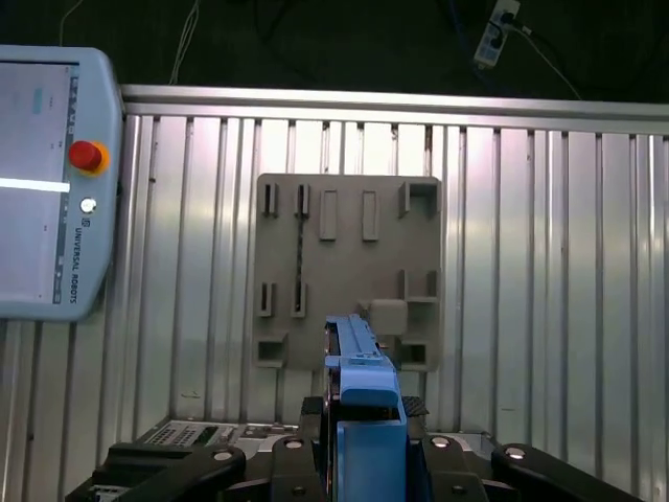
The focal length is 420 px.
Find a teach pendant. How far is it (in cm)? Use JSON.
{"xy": [48, 177], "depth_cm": 44.1}
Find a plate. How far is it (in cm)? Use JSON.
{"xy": [349, 241], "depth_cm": 46.3}
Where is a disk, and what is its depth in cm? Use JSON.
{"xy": [361, 366], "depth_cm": 14.3}
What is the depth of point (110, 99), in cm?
44.2
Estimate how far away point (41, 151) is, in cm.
44.4
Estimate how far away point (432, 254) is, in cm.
46.5
